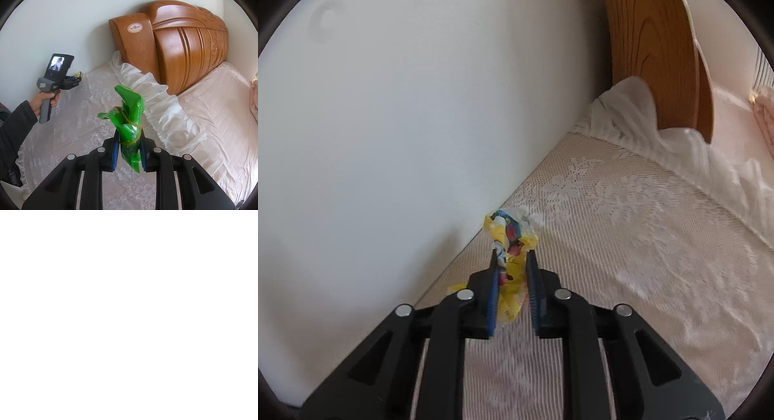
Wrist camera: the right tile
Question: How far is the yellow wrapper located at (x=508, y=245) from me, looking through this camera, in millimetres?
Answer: 121 mm

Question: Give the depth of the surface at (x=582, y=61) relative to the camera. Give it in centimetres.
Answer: 14.1 cm

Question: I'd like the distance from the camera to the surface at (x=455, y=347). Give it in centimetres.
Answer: 4.9 cm

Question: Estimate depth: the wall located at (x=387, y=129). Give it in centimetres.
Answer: 7.9 cm

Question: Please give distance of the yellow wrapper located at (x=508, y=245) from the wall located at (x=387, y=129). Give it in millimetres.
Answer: 96 mm

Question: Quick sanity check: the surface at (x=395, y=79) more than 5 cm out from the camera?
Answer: yep

